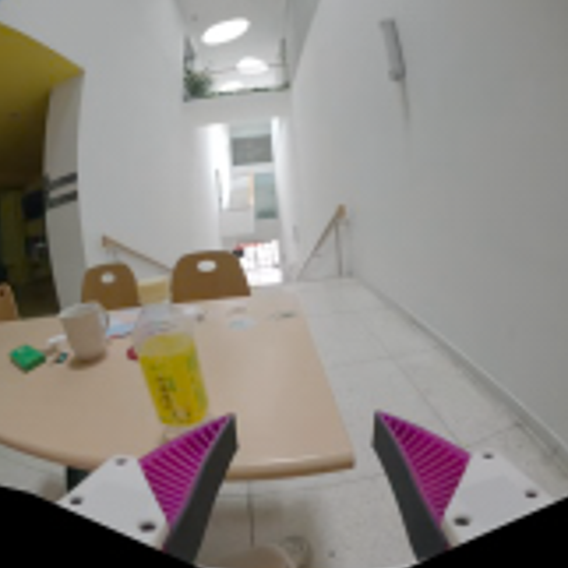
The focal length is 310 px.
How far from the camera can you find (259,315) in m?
0.658

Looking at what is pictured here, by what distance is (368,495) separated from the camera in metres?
0.921

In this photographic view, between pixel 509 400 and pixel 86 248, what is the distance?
4304mm

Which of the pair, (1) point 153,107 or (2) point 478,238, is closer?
(2) point 478,238

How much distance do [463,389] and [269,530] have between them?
50.13 inches

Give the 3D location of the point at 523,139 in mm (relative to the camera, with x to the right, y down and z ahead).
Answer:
(1029, -663, 918)

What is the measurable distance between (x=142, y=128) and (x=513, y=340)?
5498 millimetres

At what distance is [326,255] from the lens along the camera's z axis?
15.435ft

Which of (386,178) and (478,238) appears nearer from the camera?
(478,238)

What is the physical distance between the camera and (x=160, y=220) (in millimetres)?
5152

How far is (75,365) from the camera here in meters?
0.468

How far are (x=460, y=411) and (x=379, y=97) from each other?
2484mm

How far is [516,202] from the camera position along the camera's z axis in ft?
3.537

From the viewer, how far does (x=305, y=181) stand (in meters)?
5.538

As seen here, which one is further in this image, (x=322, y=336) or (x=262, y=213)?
(x=262, y=213)

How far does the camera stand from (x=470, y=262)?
1528mm

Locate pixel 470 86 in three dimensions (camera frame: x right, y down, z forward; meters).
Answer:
(0.959, -1.078, 1.142)

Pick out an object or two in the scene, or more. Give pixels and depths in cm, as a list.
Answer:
- round wooden counter [245, 386]: 39.1 cm
- green cup [82, 333]: 47.2 cm
- yellow cup [171, 368]: 27.1 cm
